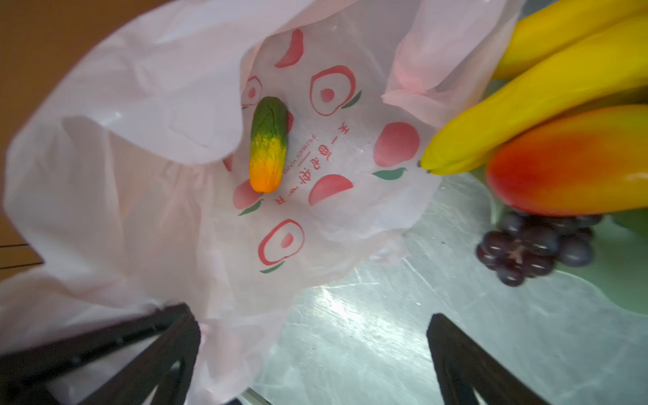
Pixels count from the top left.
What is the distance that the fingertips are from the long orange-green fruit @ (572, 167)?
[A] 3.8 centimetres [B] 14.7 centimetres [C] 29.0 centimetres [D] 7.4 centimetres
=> B
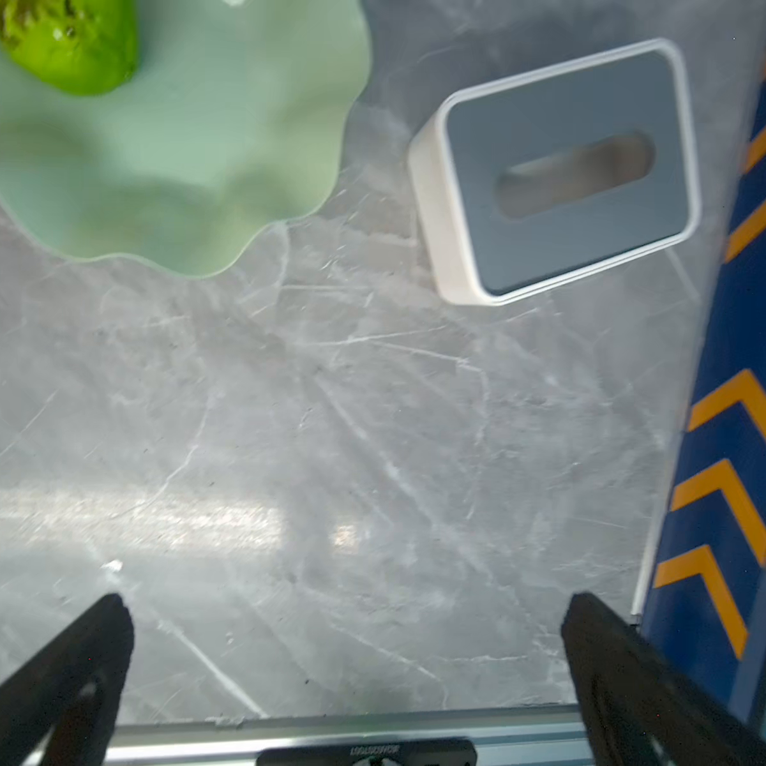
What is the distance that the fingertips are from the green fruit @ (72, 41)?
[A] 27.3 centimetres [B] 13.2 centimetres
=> A
